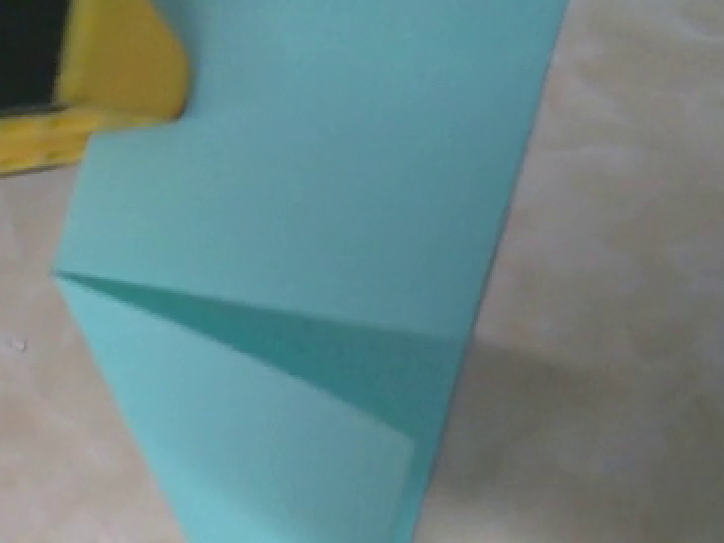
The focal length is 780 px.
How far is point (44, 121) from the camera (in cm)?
15.7
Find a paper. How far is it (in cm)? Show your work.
Position in the image: (316, 207)
Opposite edges: (54, 268), (455, 384)
Size in pixels = √((455 − 54)² + (384 − 268)²) = 417 px
Actual size ≈ 10.7 cm
Depth = focal length × actual size / size in pixels = 780 × 10.7 / 417 = 20.0 cm
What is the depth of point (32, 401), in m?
0.220
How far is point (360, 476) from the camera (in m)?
0.180
